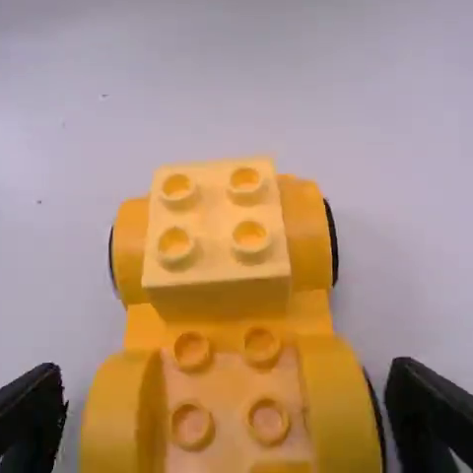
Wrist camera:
The pale yellow block located at (218, 221) sits 40 mm from the gripper's fingertips.
